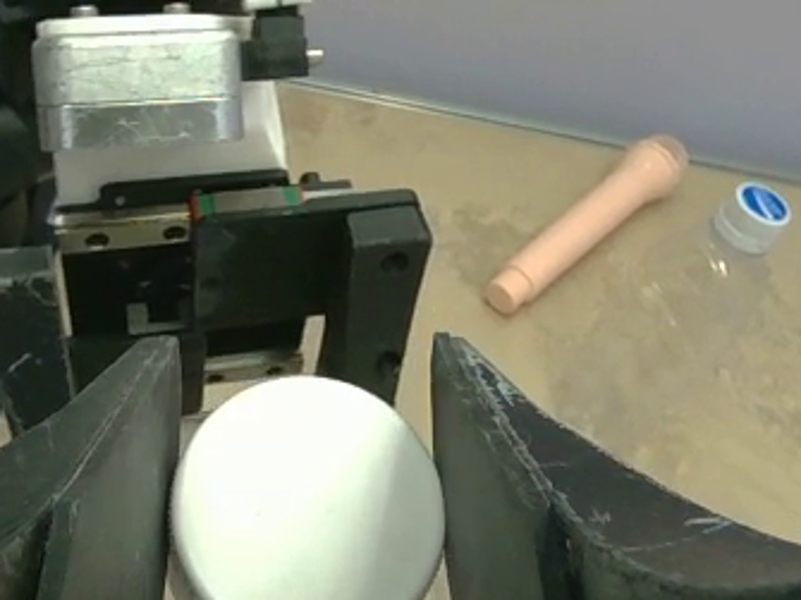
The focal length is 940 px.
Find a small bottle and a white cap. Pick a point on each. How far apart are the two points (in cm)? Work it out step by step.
Small bottle: pixel (677, 314), depth ≈ 69.9 cm
White cap: pixel (754, 218), depth ≈ 46.6 cm
Gap in the image plane ≈ 8.3 cm
Depth gap = 69.9 - 46.6 = 23.3 cm
Distance = √(gap in the image plane² + depth gap²) = √(8.3² + 23.3²) = 24.7 cm
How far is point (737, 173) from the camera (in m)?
0.842
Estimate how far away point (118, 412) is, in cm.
10.7
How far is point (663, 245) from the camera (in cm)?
74.3
